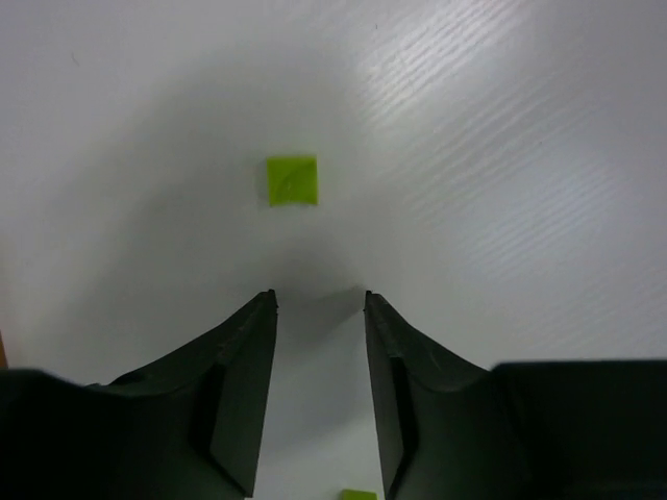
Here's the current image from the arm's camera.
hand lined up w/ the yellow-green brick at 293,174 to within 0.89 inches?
No.
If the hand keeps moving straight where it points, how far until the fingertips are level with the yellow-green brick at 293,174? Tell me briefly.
1.0 inches more.
